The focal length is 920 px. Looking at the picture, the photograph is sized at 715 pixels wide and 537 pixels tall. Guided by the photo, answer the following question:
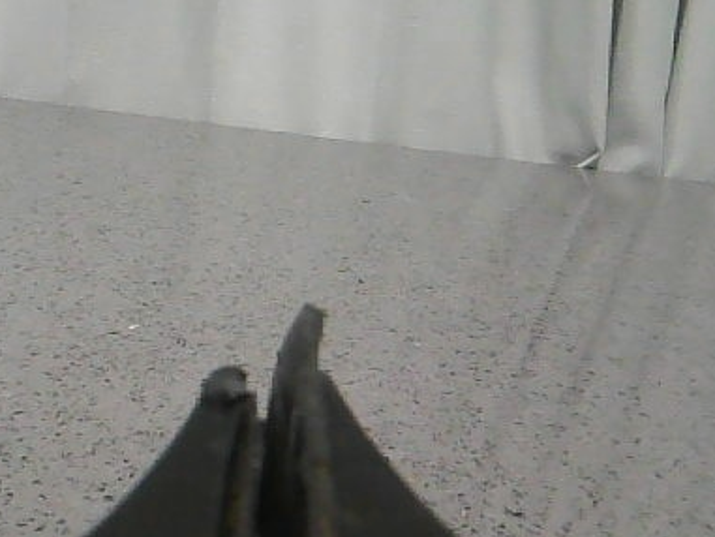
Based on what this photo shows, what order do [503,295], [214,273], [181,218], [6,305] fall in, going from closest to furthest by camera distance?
[6,305] < [214,273] < [503,295] < [181,218]

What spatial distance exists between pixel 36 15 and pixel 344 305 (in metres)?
0.44

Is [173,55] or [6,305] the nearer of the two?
[6,305]

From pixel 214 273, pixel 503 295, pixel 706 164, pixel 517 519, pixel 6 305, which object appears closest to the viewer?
pixel 517 519

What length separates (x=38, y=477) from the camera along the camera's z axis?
278mm

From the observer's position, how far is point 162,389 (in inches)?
13.40

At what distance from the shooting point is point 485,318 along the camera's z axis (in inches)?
18.08

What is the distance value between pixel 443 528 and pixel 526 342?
0.36 m

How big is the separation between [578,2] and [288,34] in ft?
0.78

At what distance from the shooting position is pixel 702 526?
31.8 cm

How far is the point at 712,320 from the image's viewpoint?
506 mm

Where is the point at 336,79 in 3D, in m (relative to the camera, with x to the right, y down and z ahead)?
(-0.017, -0.160, 0.776)

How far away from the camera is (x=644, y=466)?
0.35 meters

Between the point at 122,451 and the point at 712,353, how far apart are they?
29.4 centimetres

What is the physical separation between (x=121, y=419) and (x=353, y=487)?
0.25 m

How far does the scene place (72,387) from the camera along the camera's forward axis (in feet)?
1.08

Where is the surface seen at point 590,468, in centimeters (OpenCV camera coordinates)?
(8.2, 7.1, 34.1)

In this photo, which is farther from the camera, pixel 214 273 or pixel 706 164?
pixel 706 164

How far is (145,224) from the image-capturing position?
51.2 cm

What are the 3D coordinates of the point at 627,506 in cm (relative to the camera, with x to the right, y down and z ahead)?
(8.9, 7.9, 32.1)

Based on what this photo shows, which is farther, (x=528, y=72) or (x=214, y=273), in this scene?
(x=528, y=72)

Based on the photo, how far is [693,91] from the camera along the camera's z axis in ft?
2.66

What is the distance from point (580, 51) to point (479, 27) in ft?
0.28
